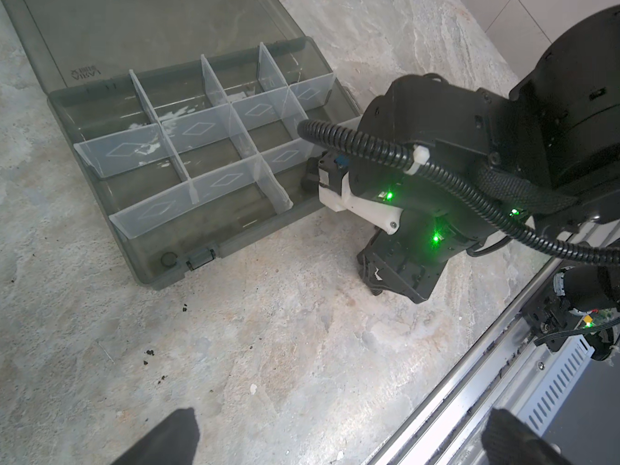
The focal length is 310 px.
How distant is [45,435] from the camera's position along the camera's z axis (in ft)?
0.89

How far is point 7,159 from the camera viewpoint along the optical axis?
13.37 inches

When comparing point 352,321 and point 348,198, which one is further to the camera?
point 352,321

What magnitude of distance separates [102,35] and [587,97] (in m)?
0.49

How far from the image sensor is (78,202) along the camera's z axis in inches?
13.37

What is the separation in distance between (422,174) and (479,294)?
326 mm

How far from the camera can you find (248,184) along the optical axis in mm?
383

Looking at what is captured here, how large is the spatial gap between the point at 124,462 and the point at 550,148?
0.674ft

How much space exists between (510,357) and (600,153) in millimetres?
355

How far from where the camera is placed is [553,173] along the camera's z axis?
0.478 ft

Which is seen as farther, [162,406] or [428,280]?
[162,406]

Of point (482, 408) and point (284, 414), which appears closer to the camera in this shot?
point (284, 414)

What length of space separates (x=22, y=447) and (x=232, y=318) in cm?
17.8

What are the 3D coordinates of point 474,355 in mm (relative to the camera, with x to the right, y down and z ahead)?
(215, 150, 373)

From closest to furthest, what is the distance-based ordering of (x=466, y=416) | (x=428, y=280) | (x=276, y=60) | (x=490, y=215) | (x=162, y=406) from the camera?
1. (x=490, y=215)
2. (x=428, y=280)
3. (x=162, y=406)
4. (x=466, y=416)
5. (x=276, y=60)

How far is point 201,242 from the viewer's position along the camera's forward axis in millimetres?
350

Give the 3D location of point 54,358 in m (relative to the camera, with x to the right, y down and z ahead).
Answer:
(-0.220, 0.103, 0.292)

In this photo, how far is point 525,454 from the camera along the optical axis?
66 mm

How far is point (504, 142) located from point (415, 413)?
11.84 inches

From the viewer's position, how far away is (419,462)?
318 mm

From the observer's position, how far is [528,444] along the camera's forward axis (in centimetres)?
6.7

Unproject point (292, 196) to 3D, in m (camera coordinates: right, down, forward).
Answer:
(-0.020, -0.040, 0.391)

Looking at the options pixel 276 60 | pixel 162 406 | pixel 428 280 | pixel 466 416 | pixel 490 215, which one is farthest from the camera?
pixel 276 60
